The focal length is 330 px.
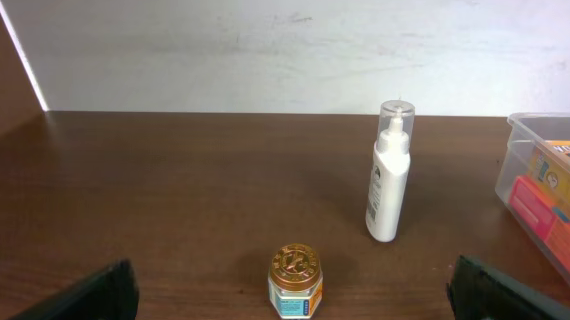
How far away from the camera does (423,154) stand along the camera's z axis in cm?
49.0

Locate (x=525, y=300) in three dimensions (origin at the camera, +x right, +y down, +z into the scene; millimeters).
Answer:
(51, 30, 66)

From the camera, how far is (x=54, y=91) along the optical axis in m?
0.68

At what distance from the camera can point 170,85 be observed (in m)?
0.64

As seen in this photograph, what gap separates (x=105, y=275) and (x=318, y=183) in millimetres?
362

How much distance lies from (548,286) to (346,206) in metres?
0.21

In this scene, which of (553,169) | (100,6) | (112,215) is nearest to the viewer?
(553,169)

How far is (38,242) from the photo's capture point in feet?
1.17

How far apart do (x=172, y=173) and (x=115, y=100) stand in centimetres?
30.6

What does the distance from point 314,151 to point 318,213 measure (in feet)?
0.49

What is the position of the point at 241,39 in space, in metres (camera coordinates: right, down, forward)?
(-0.077, -0.214, 0.579)

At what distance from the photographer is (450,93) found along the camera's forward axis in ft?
1.93

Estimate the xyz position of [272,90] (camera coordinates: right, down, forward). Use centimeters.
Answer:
(-2.3, -13.3, 62.2)

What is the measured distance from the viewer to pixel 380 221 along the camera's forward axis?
325mm

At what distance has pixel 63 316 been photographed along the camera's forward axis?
0.224ft

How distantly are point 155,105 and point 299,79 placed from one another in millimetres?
296

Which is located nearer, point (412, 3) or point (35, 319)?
point (35, 319)

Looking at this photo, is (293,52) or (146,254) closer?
(146,254)

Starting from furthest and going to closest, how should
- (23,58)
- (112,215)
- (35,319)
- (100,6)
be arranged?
1. (23,58)
2. (100,6)
3. (112,215)
4. (35,319)

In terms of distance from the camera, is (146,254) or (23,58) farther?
(23,58)

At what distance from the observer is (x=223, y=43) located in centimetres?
58.7

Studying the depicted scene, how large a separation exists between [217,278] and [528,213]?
1.110 feet

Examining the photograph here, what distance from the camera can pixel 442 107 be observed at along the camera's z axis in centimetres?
60.3
